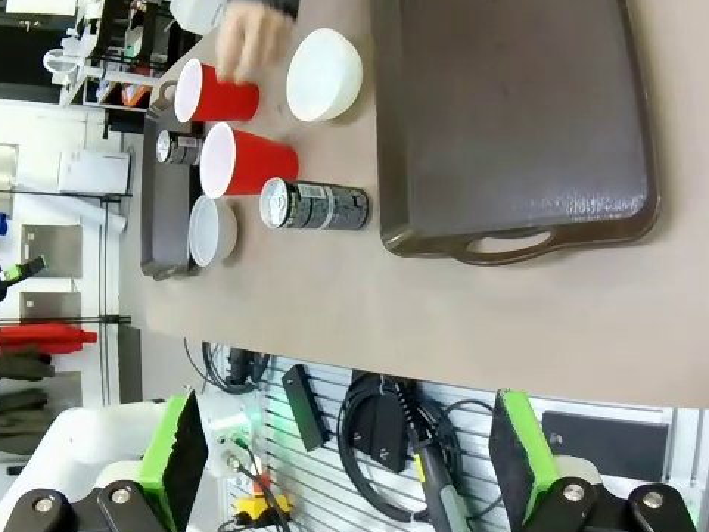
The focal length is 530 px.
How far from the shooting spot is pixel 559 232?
0.409m

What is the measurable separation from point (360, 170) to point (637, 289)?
1.133 ft

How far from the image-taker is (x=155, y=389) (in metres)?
3.775

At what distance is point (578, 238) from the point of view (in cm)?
38.8

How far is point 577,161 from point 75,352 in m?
4.170

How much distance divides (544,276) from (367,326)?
0.230m

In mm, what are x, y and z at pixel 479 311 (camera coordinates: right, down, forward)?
(116, 42, 485)

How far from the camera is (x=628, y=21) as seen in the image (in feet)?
1.114

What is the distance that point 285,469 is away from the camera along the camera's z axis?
985mm

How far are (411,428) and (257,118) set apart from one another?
50.8 cm

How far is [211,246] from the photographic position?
31.44 inches

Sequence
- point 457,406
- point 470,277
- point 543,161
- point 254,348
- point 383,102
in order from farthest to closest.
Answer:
point 254,348 → point 457,406 → point 383,102 → point 470,277 → point 543,161

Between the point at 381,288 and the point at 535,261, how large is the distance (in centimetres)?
19.4

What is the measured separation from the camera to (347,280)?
24.77 inches

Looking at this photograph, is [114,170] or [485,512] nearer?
[485,512]

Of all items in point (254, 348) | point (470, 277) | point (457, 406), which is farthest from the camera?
point (254, 348)

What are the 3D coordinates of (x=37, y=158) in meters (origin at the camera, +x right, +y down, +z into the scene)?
(-2.350, -0.796, 3.438)

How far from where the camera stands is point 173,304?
1045mm

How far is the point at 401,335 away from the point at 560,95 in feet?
0.953

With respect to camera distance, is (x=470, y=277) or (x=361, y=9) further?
(x=361, y=9)

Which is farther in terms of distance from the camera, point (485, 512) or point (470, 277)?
point (485, 512)

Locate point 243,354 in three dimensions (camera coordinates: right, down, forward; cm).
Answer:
(-22.3, 18.0, 106.0)

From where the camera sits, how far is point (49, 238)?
11.840ft
